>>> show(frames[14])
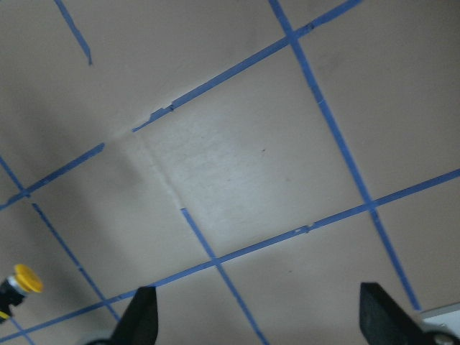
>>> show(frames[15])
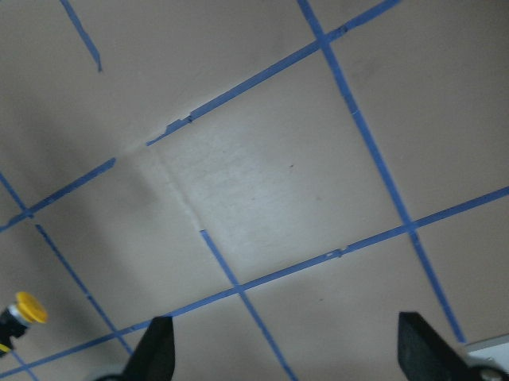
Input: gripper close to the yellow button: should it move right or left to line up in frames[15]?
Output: left
